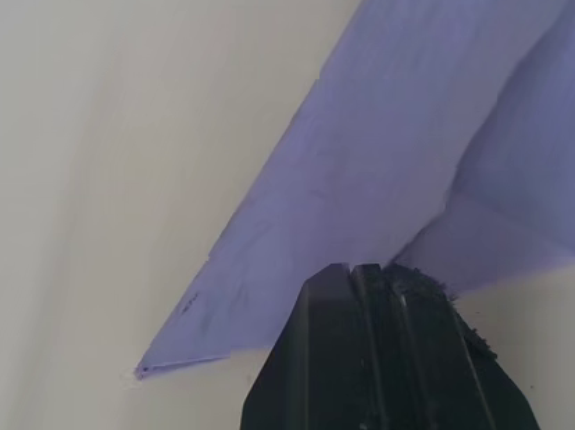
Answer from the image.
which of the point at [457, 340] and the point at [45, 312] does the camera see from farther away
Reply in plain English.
Between the point at [457, 340] and the point at [45, 312], the one lying at greater depth is the point at [45, 312].

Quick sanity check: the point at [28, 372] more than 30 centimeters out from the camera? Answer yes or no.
No

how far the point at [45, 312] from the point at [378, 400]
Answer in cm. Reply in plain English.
The point at [378, 400] lies at a distance from the point at [45, 312] of about 11.6 centimeters.

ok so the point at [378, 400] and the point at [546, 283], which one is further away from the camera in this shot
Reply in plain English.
Between the point at [378, 400] and the point at [546, 283], the one lying at greater depth is the point at [546, 283].

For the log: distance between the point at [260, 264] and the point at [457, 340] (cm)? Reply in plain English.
Measured point to point, the point at [260, 264] and the point at [457, 340] are 6.0 centimeters apart.

